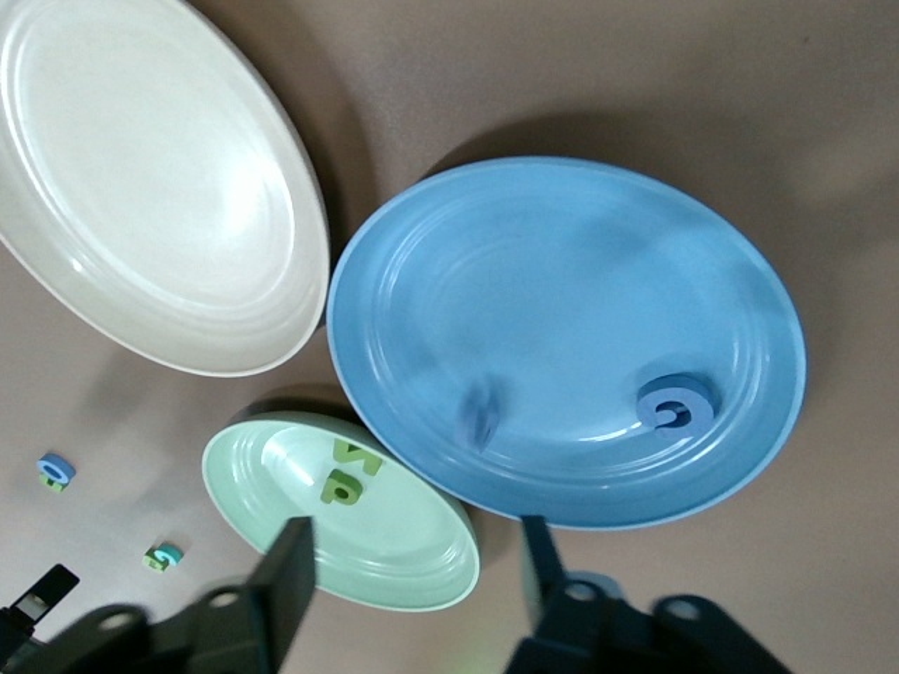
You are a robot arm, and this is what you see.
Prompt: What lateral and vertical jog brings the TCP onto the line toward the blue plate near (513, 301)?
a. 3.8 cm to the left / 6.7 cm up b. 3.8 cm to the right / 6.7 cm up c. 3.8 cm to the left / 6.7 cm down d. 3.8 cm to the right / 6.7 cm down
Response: b

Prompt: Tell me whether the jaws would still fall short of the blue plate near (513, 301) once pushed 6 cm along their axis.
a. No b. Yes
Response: b

